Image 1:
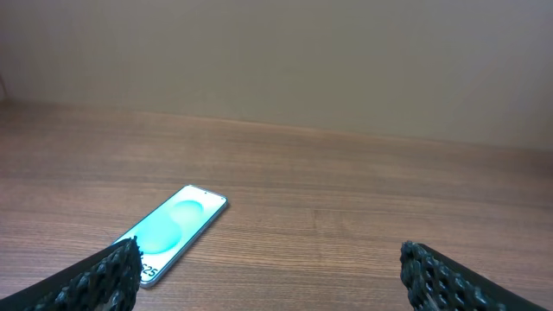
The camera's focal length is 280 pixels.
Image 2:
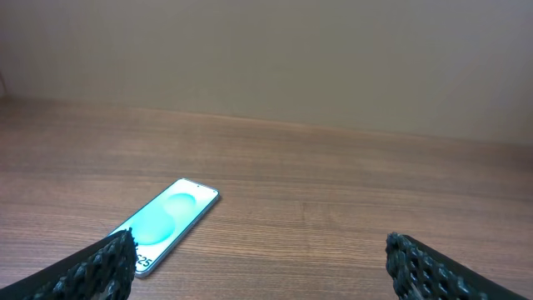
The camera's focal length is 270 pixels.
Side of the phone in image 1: left.
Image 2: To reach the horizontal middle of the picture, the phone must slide right.
